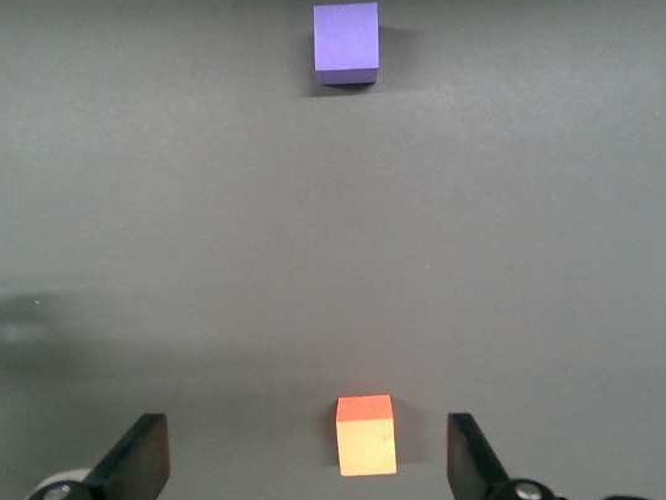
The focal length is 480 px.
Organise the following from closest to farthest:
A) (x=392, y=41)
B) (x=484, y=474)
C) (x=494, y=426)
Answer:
(x=484, y=474)
(x=392, y=41)
(x=494, y=426)

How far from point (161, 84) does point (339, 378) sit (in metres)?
0.39

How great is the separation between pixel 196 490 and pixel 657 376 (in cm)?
56.2

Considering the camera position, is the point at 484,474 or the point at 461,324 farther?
the point at 461,324

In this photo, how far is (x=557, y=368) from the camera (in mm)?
539

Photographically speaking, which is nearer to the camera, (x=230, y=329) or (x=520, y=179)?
(x=520, y=179)

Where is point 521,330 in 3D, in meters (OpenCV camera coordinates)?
(0.213, 0.091, 0.536)

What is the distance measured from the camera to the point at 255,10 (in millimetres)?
514

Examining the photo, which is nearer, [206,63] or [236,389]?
[206,63]

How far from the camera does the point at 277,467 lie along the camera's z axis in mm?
571

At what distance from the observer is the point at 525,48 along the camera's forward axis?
503 mm

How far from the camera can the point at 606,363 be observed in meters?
0.54

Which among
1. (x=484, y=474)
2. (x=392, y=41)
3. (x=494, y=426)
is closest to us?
(x=484, y=474)

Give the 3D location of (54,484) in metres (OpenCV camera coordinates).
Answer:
(-0.065, 0.054, 0.108)

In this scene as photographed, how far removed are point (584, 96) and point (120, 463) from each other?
1.790ft

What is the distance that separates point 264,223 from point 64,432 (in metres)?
0.37

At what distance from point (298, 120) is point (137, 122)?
18.2 centimetres

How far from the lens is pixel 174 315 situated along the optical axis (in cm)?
55.6

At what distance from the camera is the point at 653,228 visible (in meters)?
0.52

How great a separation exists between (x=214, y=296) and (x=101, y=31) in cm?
31.8

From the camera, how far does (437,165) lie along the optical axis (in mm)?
521

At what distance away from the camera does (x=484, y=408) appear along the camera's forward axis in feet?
1.80

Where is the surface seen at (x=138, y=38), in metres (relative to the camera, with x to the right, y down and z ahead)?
(-0.214, -0.232, 0.523)
